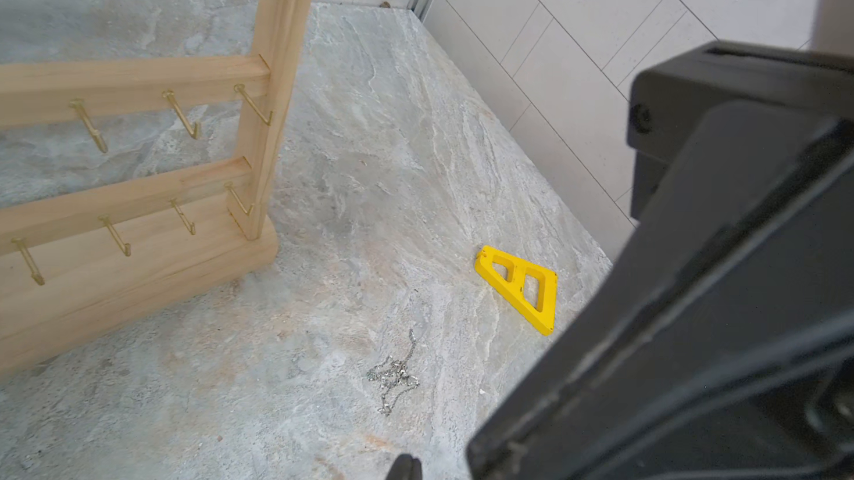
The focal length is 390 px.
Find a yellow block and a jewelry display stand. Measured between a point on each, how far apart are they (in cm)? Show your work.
Yellow block: pixel (540, 314), depth ≈ 49.4 cm
Jewelry display stand: pixel (29, 282), depth ≈ 26.4 cm
Gap across the image ≈ 40.4 cm
Depth gap = 49.4 - 26.4 = 23.0 cm
Straight-line distance = √(gap across the image² + depth gap²) = √(40.4² + 23.0²) = 46.5 cm
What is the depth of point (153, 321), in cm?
30.3
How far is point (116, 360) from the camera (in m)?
0.281
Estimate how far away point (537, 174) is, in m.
0.690
